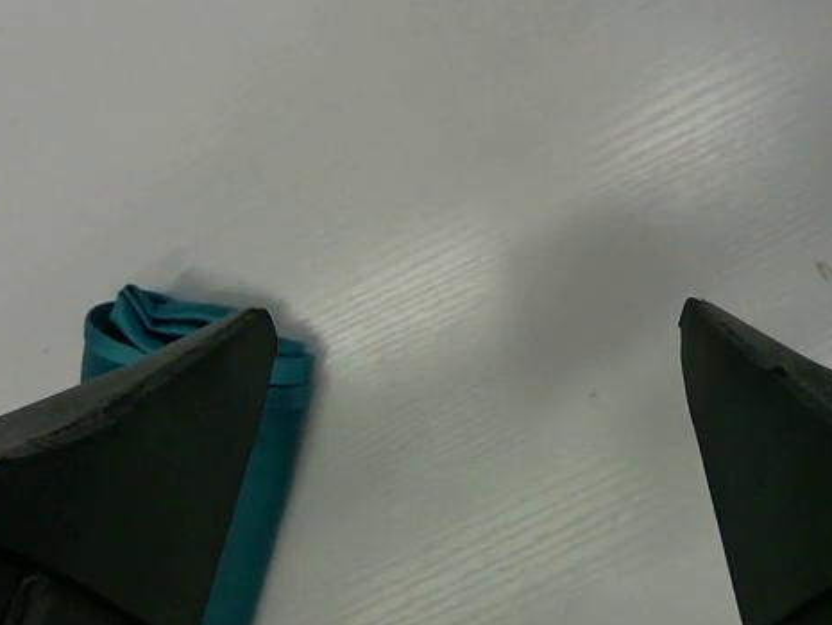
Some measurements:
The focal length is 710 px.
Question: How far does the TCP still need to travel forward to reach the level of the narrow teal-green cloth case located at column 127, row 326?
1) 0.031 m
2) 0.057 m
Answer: 2

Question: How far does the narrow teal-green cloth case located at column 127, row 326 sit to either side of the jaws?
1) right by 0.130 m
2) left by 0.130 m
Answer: 2

